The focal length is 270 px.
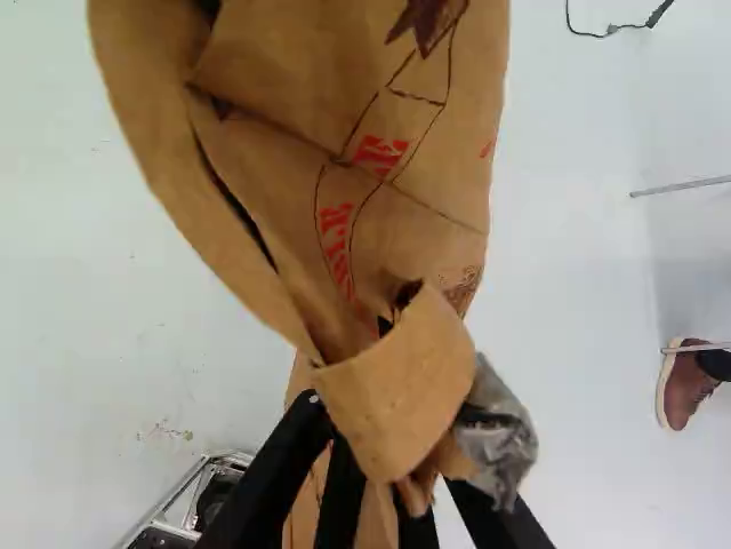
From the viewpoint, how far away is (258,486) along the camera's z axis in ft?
0.29

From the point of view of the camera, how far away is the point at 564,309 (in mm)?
865

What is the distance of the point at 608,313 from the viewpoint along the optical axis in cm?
88.4

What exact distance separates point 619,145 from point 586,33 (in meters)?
0.46

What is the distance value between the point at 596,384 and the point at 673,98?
1145 mm

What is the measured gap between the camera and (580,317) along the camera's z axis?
2.854 feet

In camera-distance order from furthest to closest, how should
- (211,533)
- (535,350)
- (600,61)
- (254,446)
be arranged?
(600,61), (535,350), (254,446), (211,533)

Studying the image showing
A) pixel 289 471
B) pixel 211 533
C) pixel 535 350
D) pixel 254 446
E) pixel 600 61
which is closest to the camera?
pixel 211 533

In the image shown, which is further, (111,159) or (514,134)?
(514,134)

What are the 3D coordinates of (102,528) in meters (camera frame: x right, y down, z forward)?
(-0.708, 0.627, 0.661)

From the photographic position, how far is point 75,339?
69.5 centimetres

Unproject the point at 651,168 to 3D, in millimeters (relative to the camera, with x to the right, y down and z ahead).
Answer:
(995, -424, 957)

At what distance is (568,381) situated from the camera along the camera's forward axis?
84.7 cm

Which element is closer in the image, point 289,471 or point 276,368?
point 289,471

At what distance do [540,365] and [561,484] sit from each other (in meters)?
0.36

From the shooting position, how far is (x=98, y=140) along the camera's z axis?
2.469 feet

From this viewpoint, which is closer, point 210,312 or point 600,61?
point 210,312

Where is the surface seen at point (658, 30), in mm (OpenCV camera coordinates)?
(1156, -1047, 1033)

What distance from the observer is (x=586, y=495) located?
0.82m

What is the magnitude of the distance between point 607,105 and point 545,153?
341 millimetres

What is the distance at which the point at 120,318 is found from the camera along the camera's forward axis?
714 millimetres

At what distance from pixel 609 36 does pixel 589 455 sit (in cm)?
151.0

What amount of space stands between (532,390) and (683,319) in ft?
2.08
